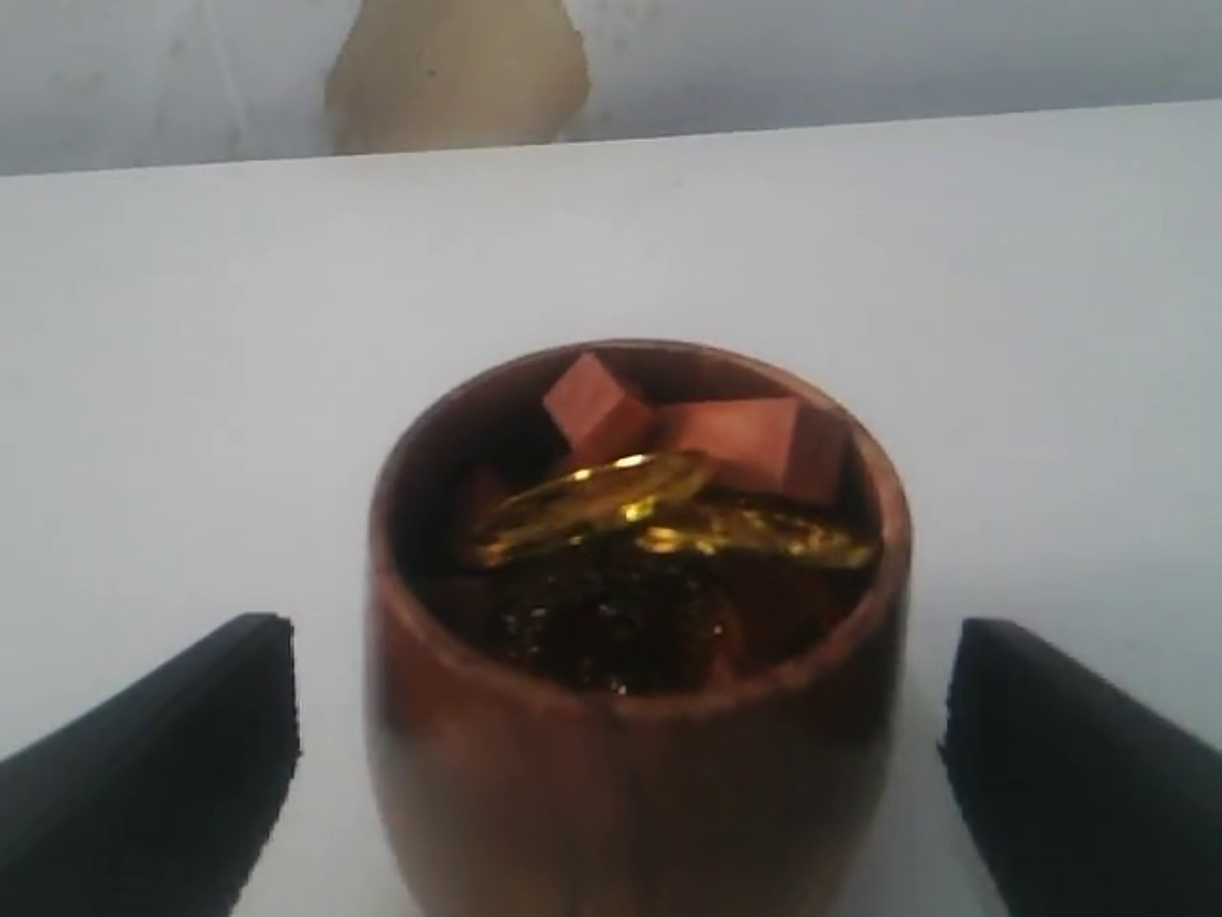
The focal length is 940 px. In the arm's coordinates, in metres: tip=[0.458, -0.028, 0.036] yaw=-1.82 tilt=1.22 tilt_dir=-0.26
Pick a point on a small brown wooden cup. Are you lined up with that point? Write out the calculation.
Small brown wooden cup: pixel (640, 767)
Going straight down, the gripper lands at: (607, 869)
Error right in the picture ≈ 0.001 m
Error up in the picture ≈ -0.020 m, ignoring height (the point only appears above the landing spot because of the viewpoint)
Picture right, in the arm's axes = (cos(yaw), sin(yaw)) = (cos(-1.82), sin(-1.82)) = (-0.247, -0.969)
Picture up, in the arm's axes = (-sin(yaw), cos(yaw)) = (0.969, -0.247)
Move = error right × picture right + error up × picture up = 0.001 × (-0.247, -0.969) + (-0.020) × (0.969, -0.247) = (-0.020, 0.004) m
Target = tip + move = (0.458, -0.028) + (-0.020, 0.004) = (0.438, -0.024) m
Length of the move = √((-0.020)² + 0.004²) = 0.02040 m
Lined up (within 0.02 m)? 0.02040 ≥ 0.02, so no
